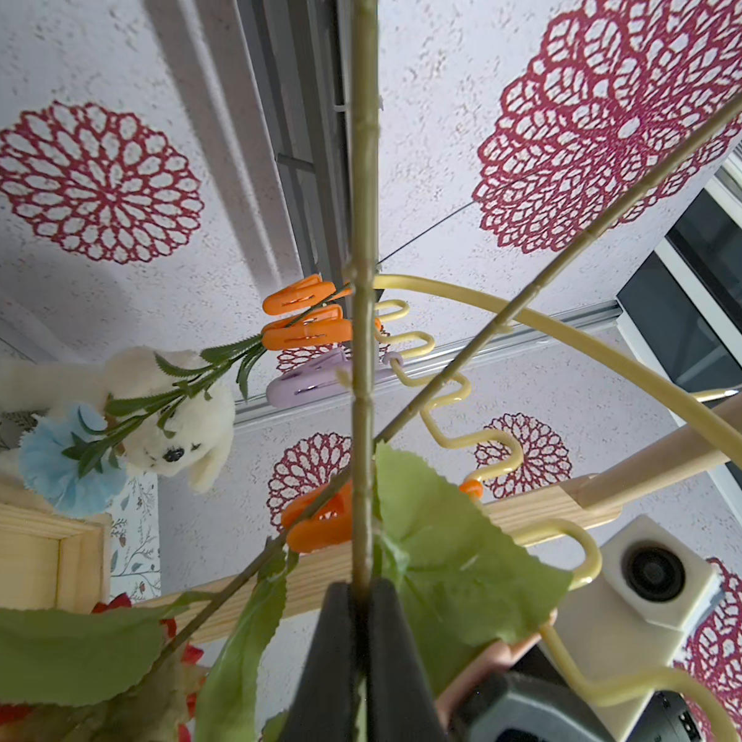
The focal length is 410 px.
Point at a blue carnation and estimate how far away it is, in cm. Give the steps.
Location: (80, 498)
Opposite edges: (47, 417), (94, 514)
Size in the image = sqrt((94 - 47)^2 + (514 - 417)^2) = 108 px
Physical size ≈ 8.6 cm
Depth = focal length * physical size / size in the image = 410 * 8.6 / 108 = 32.6 cm
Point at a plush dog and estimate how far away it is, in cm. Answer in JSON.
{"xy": [22, 384], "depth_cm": 41.0}
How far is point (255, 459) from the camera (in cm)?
77.7
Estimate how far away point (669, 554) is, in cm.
17.6
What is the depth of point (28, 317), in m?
0.49
